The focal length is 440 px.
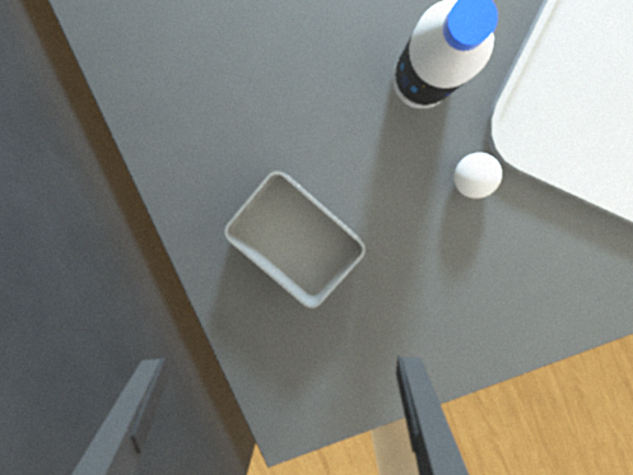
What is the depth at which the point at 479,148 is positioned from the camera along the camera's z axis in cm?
42.2

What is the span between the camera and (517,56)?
408 mm

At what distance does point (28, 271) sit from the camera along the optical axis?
0.29 metres

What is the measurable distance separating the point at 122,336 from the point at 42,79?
0.838ft

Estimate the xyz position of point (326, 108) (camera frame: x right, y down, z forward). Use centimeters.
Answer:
(0.9, -12.1, 42.1)

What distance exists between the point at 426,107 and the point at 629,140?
0.19 m

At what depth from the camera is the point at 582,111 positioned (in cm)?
41.4

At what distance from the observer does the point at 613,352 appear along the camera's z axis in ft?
3.51

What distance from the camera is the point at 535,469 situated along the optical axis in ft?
3.62

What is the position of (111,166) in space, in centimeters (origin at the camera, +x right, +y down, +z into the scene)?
(-22.4, -7.7, 47.7)

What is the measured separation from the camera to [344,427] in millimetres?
452

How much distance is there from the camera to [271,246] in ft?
1.42

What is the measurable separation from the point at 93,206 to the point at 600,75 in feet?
1.57

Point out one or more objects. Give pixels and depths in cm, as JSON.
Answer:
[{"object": "bottle", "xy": [445, 50], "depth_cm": 30.1}, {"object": "tray", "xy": [294, 240], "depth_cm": 43.0}, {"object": "ball", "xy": [478, 176], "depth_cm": 38.6}]
